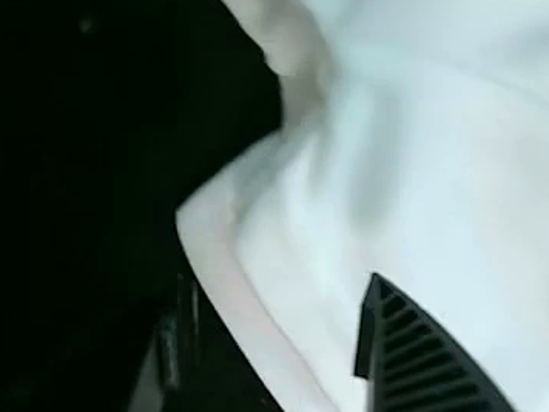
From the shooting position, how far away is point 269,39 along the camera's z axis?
0.459 feet

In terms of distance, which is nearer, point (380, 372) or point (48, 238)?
point (380, 372)

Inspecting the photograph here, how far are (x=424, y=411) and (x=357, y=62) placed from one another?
7.3 centimetres

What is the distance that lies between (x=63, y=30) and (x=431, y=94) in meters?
0.08

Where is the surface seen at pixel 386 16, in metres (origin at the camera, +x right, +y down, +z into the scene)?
(0.022, -0.038, 0.139)

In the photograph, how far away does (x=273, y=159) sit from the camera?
0.488ft

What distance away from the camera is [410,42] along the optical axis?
0.14 metres

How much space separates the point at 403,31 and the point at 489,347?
0.258 ft

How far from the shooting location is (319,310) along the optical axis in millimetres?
161

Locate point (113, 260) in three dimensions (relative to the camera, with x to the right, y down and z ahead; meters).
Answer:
(-0.037, 0.012, 0.158)

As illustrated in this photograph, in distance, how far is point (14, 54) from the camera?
13.8 cm

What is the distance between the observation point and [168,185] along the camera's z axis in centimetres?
15.1

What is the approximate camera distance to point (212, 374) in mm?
171

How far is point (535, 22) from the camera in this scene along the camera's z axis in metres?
0.14

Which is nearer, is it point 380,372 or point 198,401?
point 380,372

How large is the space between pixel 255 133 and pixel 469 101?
4.5cm

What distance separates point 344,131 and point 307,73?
0.01 meters

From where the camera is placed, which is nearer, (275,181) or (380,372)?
(380,372)

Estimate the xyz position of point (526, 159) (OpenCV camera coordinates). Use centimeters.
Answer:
(5.4, -1.0, 15.2)

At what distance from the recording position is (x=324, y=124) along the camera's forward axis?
146 millimetres

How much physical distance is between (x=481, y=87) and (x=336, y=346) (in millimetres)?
67
